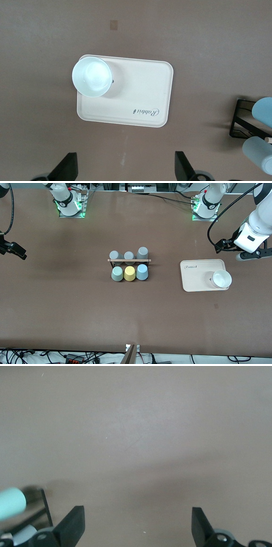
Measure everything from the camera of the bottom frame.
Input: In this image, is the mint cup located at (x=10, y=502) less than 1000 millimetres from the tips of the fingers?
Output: yes
